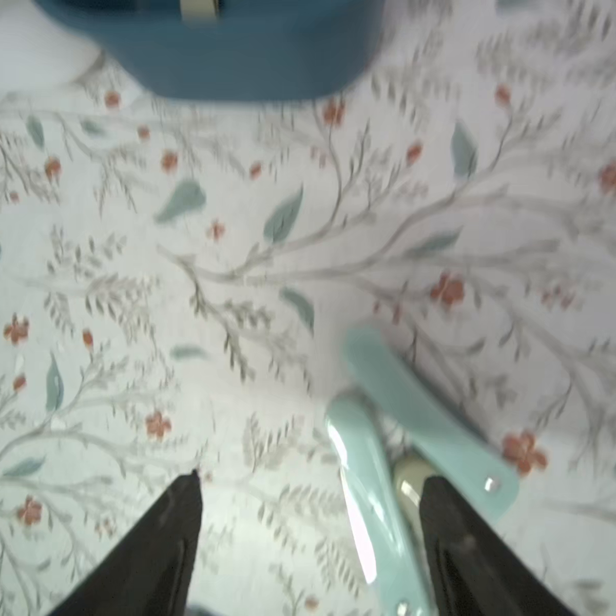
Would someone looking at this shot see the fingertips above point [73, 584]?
Yes

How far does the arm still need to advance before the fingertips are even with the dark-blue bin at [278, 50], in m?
0.106m

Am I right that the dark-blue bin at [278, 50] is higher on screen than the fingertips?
Yes

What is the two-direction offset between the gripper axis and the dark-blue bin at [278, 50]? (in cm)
Left: 1.4cm and up: 11.1cm

